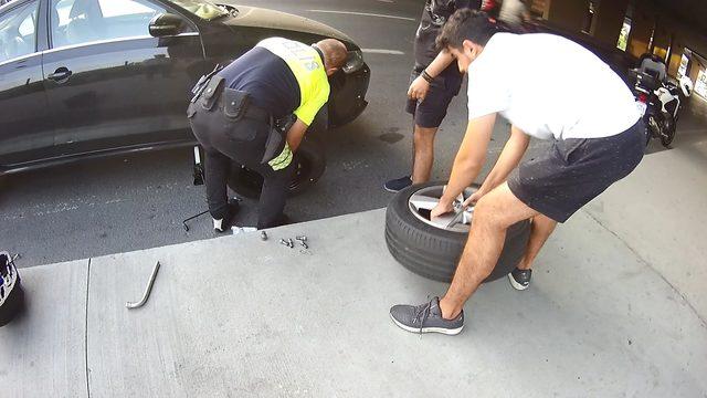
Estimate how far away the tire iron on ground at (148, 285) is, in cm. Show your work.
Opposite edges: (160, 263), (127, 309)
Real size ≈ 26.7 cm
Apparent size = √((160 − 127)² + (309 − 263)²) = 57 px
Focal length ≈ 550 px
Distance from the camera = focal length × real size / apparent size = 550 × 26.7 / 57 = 257.6 cm
